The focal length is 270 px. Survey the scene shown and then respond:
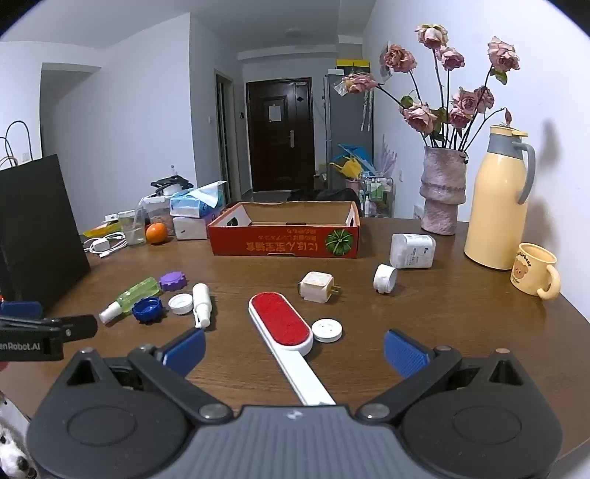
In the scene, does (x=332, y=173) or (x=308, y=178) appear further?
(x=308, y=178)

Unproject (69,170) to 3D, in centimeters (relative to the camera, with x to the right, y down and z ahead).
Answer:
(-322.4, -136.2, 273.6)

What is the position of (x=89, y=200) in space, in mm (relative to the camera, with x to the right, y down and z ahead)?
(-2865, -914, 2927)

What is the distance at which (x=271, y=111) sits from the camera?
4367 mm

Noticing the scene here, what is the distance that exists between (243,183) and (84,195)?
107.77 inches

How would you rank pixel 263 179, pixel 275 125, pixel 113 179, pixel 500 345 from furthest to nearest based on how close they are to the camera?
pixel 263 179
pixel 275 125
pixel 113 179
pixel 500 345

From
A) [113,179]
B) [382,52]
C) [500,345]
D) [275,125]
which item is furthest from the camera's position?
[275,125]

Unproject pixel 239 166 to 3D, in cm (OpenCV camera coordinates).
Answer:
(-94.7, -166.3, 430.4)

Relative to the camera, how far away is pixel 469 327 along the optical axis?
350 mm

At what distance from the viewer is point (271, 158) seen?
187.43 inches

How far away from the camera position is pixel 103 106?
2378 mm

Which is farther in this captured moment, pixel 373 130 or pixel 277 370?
pixel 373 130

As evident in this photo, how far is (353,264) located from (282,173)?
15.270 ft

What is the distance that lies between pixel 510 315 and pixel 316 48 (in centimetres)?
494.4

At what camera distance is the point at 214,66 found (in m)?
2.909

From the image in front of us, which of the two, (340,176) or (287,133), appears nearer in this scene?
(340,176)

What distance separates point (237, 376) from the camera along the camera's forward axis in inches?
11.93

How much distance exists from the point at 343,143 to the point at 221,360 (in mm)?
3145

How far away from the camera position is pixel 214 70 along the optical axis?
2910mm

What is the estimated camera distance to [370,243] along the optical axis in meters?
0.652

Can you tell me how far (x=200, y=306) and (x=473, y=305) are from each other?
0.447 m

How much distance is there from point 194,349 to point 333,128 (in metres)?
3.272

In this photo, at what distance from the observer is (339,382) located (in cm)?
29.0
